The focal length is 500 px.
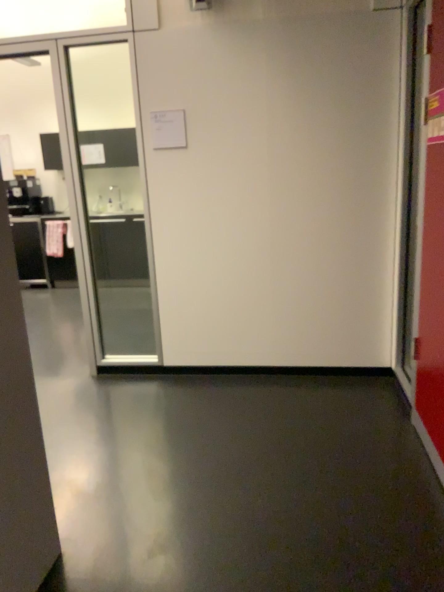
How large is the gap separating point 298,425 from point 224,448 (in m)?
0.45

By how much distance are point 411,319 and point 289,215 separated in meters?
0.94

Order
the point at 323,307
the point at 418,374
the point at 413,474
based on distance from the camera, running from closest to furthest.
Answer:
1. the point at 413,474
2. the point at 418,374
3. the point at 323,307

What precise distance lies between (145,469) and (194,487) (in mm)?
282

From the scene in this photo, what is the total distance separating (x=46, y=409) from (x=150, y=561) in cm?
148

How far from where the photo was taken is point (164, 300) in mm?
3260

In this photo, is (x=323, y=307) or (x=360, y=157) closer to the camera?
(x=360, y=157)

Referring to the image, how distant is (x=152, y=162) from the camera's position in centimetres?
306

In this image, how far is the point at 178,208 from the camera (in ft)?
10.2

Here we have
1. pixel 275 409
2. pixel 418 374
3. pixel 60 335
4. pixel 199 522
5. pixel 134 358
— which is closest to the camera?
pixel 199 522

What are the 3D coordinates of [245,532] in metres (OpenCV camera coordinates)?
(0.09, 0.92, 1.89)

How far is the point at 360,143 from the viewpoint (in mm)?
2873

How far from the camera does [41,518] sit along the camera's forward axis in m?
1.74

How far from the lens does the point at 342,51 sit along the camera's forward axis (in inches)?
109

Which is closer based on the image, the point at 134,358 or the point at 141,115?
the point at 141,115

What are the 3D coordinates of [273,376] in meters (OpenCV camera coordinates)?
(0.35, 0.58, 3.32)

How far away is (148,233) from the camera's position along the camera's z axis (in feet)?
10.3

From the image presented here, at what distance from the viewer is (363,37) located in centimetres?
273

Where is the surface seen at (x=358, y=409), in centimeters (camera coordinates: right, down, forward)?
(78, 68, 282)

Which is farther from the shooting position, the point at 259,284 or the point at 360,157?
the point at 259,284

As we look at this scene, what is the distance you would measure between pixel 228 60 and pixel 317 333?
1.73 m

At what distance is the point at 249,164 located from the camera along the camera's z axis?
2.98m

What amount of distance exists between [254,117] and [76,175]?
117 cm
